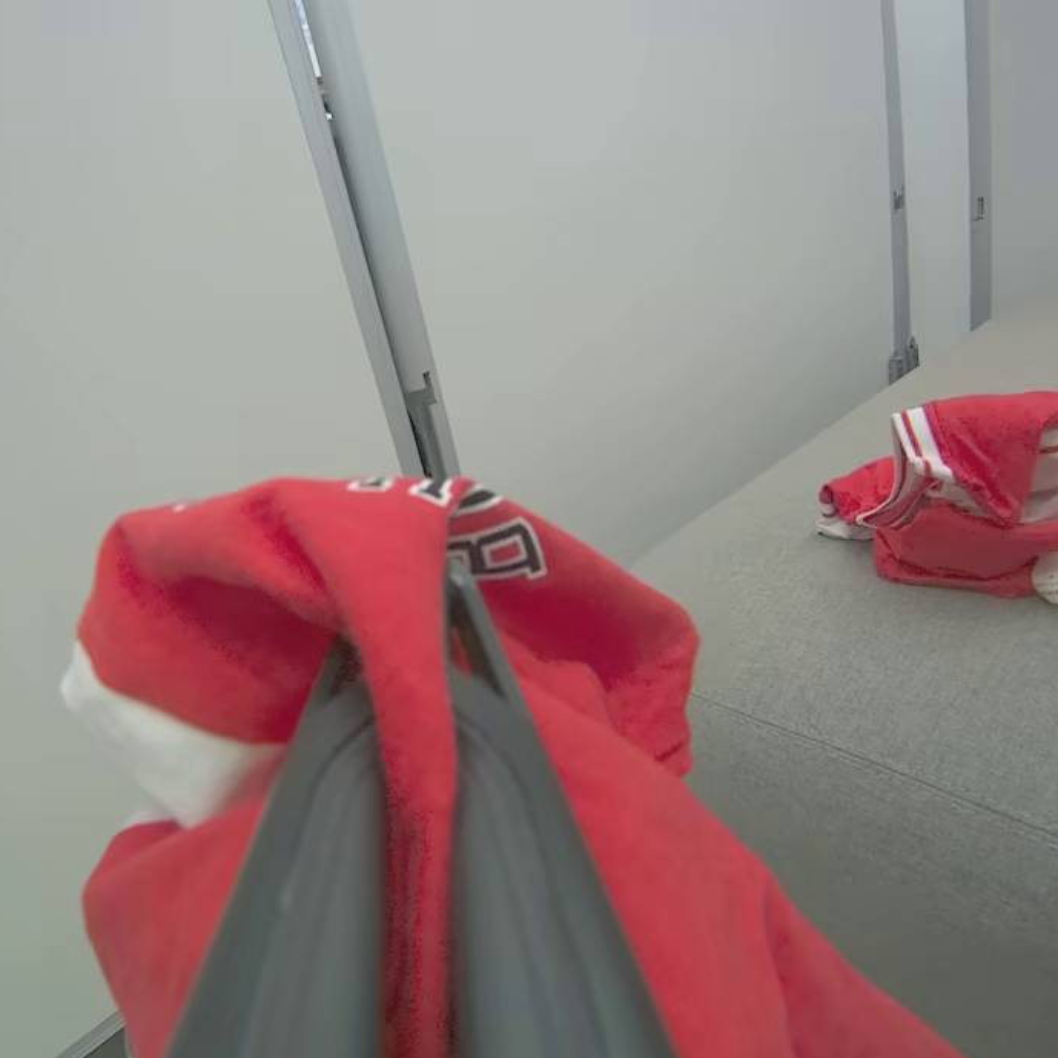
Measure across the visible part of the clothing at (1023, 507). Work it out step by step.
Actual span ≈ 11.6 cm
Edges: (1000, 596), (1053, 393)
Span in the image = √((1053 − 1000)² + (596 − 393)²) = 210 px
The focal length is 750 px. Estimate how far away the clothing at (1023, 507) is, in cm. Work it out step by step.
Distance = focal length × actual span ÷ span in the image = 750 × 11.6 ÷ 210 = 41.4 cm
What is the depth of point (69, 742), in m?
0.609
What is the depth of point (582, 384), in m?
0.910
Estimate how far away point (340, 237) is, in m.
0.689
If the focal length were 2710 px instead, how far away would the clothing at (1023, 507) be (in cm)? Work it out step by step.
Distance = focal length × actual span ÷ span in the image = 2710 × 11.6 ÷ 210 = 149.7 cm
